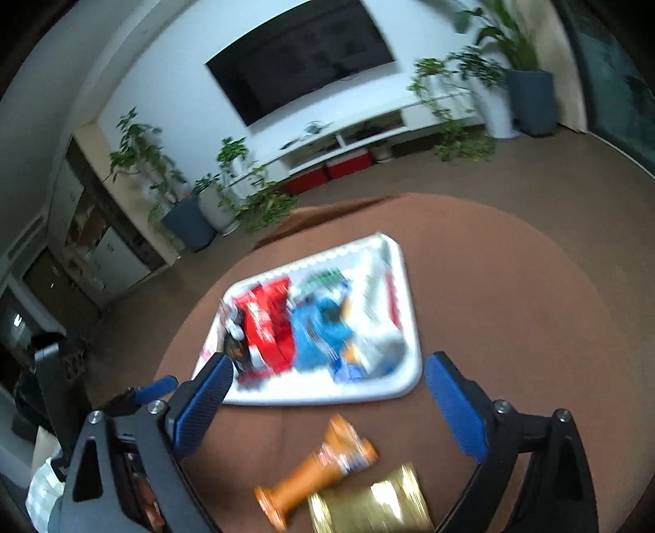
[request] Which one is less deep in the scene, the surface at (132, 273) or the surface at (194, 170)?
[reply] The surface at (194, 170) sits closer.
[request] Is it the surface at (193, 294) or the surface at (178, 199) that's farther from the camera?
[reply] Looks like the surface at (178, 199).
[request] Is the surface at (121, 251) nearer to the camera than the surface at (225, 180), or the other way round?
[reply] That would be the surface at (225, 180).
